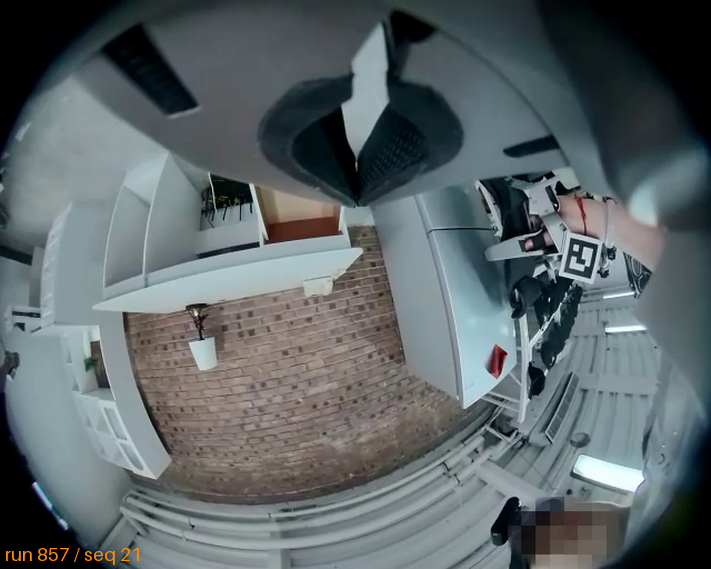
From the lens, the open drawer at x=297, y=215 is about 25in away.
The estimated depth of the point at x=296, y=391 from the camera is 37in.
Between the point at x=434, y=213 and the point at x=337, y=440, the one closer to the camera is the point at x=434, y=213.
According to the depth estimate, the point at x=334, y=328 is 43in from the camera.
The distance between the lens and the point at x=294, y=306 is 41in.
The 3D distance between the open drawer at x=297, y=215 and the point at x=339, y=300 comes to 25in.
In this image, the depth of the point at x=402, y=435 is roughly 42in.
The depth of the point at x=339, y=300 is 44in.
